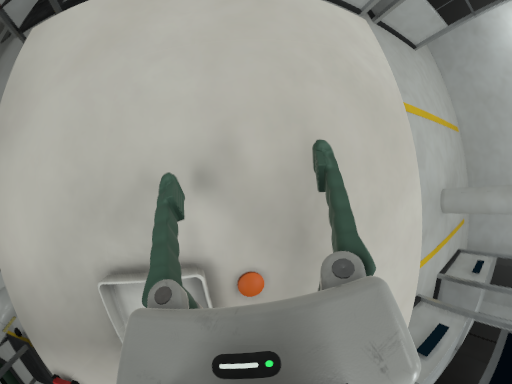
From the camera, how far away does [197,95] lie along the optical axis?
0.230m

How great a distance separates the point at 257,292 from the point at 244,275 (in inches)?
1.23

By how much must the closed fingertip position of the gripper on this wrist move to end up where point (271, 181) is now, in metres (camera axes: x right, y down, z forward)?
(0.030, 0.006, 0.078)

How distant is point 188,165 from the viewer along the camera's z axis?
0.739 ft

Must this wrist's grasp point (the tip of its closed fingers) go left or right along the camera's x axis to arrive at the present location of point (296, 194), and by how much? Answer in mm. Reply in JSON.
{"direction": "right", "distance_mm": 66}

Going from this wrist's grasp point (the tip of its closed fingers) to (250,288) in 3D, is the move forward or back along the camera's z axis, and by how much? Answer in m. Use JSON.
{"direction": "forward", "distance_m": 0.054}

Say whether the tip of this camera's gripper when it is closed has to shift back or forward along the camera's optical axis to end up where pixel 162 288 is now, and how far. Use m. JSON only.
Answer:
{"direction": "back", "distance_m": 0.103}

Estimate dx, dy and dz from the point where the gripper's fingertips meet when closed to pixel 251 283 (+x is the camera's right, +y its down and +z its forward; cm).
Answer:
(0.4, 13.7, 5.5)

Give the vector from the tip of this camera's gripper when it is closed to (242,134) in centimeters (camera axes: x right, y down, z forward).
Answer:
(-0.7, -5.5, 7.0)

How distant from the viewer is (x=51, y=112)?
0.162m

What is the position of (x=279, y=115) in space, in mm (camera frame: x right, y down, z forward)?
(33, -109, 261)

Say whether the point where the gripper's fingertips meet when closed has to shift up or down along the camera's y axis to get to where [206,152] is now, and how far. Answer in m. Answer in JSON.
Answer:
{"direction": "up", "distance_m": 0.029}

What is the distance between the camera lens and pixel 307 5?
29.9 centimetres

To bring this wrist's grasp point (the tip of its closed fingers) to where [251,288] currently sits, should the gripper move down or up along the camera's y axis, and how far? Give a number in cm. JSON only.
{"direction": "down", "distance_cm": 14.4}

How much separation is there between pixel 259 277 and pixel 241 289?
0.093ft

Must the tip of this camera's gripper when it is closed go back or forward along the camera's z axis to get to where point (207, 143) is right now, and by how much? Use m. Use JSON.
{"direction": "forward", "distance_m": 0.057}

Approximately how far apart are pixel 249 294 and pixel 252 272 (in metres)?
0.031

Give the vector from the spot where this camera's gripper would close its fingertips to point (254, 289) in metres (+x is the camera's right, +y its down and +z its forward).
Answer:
(0.008, 0.147, 0.056)

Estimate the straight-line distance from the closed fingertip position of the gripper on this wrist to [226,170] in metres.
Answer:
0.068

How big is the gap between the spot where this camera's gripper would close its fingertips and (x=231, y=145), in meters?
0.079
